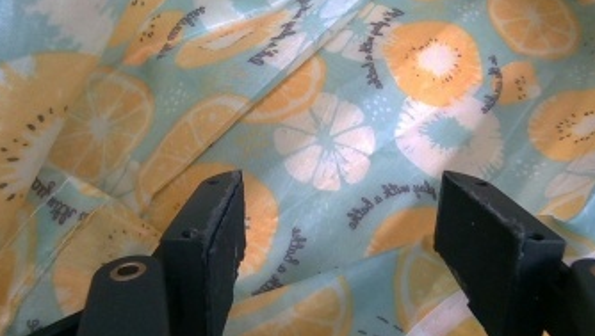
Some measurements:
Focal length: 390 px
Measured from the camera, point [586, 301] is 2 in away.
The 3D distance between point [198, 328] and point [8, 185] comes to 2 in.
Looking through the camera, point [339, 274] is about 5 in away.
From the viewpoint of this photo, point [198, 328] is 3 in away.
